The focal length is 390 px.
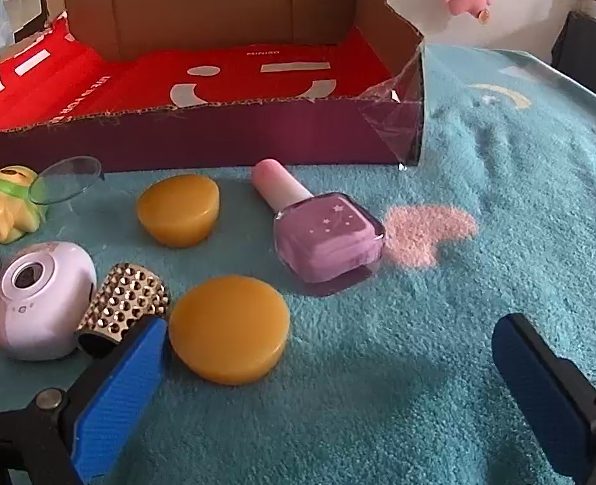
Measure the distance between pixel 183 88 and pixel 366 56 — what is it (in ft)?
0.512

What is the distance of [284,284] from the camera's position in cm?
14.5

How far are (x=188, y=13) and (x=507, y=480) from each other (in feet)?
1.517

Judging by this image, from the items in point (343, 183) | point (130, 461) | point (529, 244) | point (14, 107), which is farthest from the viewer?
point (14, 107)

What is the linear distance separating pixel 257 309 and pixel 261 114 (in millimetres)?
99

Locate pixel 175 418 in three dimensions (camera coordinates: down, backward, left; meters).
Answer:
(0.054, -0.105, 0.038)

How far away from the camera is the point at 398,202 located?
7.09 inches

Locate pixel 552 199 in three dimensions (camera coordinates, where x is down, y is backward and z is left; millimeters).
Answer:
(-21, -176, -136)

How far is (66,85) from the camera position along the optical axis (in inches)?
12.86

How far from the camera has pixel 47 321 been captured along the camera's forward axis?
10.9 centimetres

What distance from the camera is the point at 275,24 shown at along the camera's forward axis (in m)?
0.372

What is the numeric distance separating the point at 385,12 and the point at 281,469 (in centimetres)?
25.6

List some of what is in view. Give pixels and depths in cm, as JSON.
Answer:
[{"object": "pink nail polish bottle", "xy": [324, 232], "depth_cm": 13.9}, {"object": "studded gold cylinder", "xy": [125, 302], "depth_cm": 11.2}, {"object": "orange disc", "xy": [229, 330], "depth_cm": 11.1}]

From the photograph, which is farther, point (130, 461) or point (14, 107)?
point (14, 107)

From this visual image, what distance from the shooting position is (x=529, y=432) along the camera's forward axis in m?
0.091

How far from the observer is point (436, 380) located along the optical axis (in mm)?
110

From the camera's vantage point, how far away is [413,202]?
180 millimetres

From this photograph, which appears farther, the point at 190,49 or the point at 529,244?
the point at 190,49
